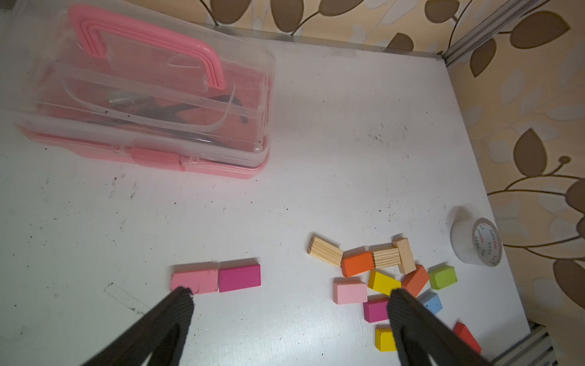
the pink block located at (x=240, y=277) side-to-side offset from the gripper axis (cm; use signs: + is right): -7.5
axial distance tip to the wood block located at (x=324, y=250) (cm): 20.1
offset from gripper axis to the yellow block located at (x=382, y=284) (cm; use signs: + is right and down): +16.5, +23.3
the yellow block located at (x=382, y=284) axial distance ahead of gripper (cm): 19.0
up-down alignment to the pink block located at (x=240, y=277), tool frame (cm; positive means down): +16.5
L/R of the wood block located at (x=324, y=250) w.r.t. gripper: right
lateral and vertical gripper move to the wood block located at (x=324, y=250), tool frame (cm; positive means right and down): +5.6, +16.8
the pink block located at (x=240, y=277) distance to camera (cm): 30.0
